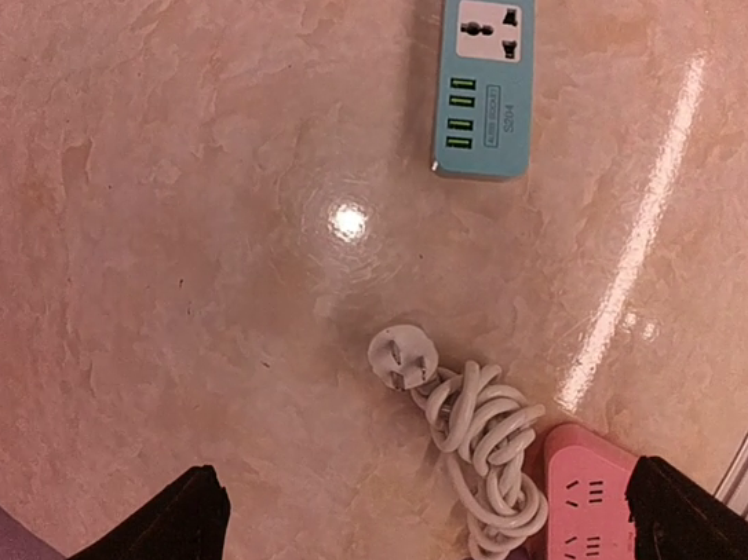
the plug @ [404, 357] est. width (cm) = 3.3
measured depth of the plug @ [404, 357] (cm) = 23.3
